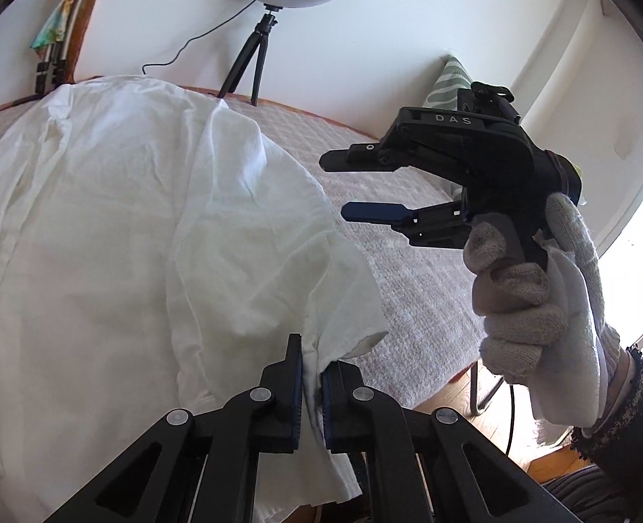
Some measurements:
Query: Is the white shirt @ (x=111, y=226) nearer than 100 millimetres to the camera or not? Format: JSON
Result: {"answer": false}
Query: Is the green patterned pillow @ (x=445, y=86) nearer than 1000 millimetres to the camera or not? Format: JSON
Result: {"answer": true}
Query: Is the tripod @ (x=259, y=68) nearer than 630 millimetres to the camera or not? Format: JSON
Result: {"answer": true}
